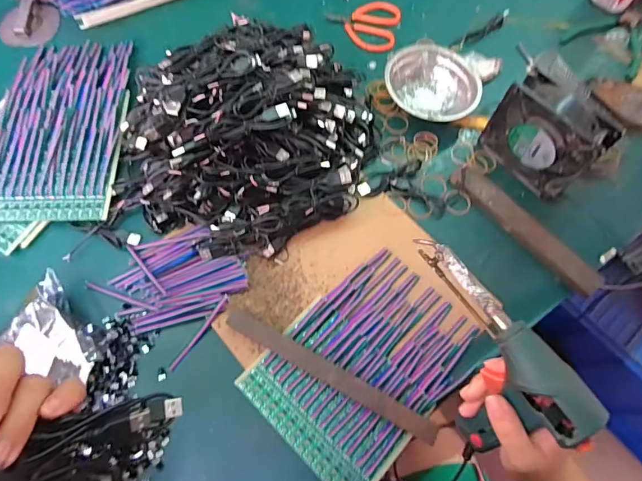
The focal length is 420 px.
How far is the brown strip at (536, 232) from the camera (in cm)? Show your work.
Opposite edges: (460, 171), (596, 291)
Physical span ≈ 22.0 cm
Span in pixels = √((596 − 460)² + (291 − 171)²) = 181 px
Distance = focal length × physical span / span in pixels = 420 × 22.0 / 181 = 51.0 cm
